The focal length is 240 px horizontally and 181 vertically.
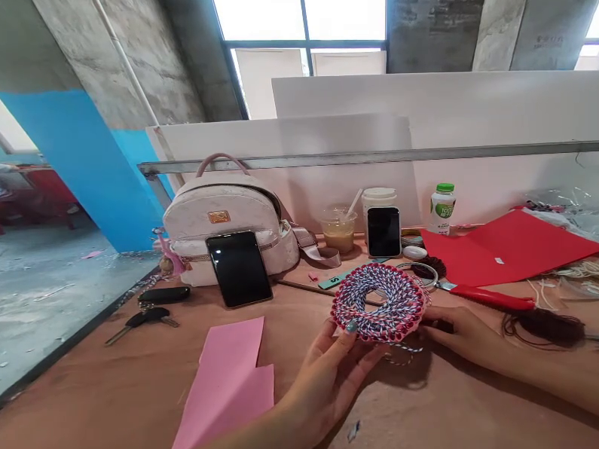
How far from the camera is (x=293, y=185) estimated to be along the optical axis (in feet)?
2.11

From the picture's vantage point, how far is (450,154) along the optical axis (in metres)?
0.48

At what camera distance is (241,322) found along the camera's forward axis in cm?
41.8

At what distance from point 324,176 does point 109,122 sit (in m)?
1.86

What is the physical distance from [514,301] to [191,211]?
1.852 feet

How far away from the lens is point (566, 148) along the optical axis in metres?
0.47

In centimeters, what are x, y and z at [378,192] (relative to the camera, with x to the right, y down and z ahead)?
(17.9, -9.5, 50.4)

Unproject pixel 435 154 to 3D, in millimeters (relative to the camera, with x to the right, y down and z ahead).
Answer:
(308, -213, 479)

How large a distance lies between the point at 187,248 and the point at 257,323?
202 mm

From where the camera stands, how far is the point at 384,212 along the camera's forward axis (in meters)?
0.74

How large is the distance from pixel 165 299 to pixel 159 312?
0.04 metres

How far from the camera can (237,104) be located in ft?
11.08

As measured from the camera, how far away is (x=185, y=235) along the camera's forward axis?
464 mm

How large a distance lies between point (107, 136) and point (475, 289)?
2312mm

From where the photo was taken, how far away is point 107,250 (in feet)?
10.04

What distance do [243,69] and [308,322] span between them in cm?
382.1

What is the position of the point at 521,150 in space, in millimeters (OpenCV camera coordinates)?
(574, -254, 497)

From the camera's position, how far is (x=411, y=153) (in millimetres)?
497
